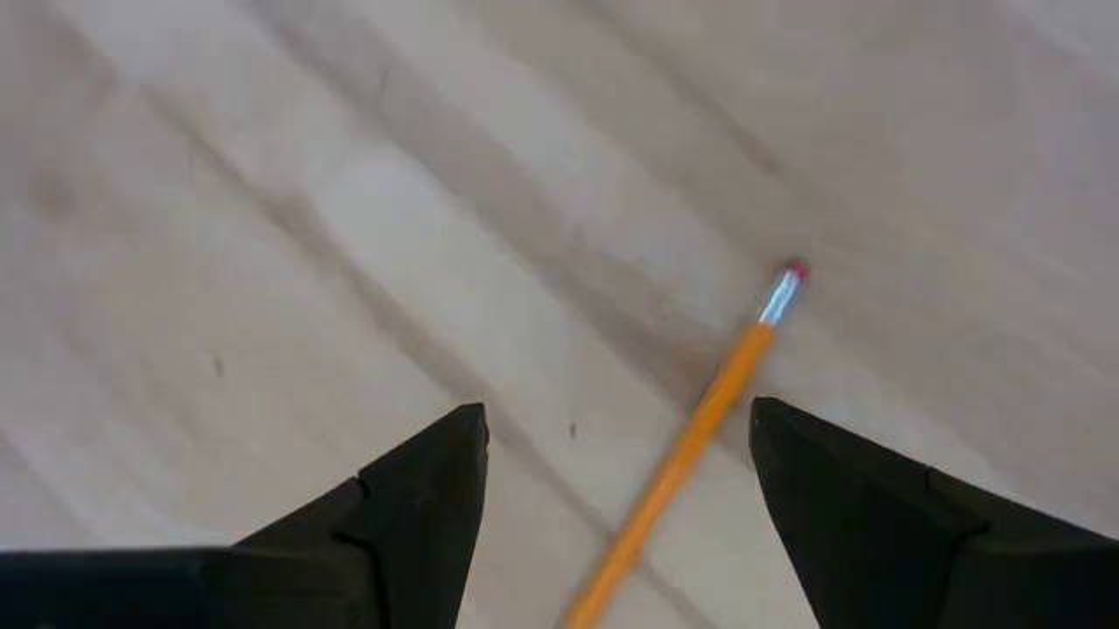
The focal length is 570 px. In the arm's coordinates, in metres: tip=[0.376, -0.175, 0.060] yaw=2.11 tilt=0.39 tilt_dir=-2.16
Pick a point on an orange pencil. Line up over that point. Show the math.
Orange pencil: pixel (689, 444)
Where the gripper would land: (633, 385)
Offset right in the picture ≈ 0.017 m
Offset up in the picture ≈ -0.017 m
Picture right, in the arm's axes = (cos(yaw), sin(yaw)) = (cos(2.11), sin(2.11)) = (-0.513, 0.858)
Picture up, in the arm's axes = (-sin(yaw), cos(yaw)) = (-0.858, -0.513)
Move = offset right × picture right + offset up × picture up = 0.017 × (-0.513, 0.858) + (-0.017) × (-0.858, -0.513) = (0.006, 0.023) m
Goal = tip + move = (0.376, -0.175) + (0.006, 0.023) = (0.382, -0.152) m
Distance to move = √(0.006² + 0.023²) = 0.024 m
Lined up already (within 0.02 m)? 0.024 ≥ 0.02, so no
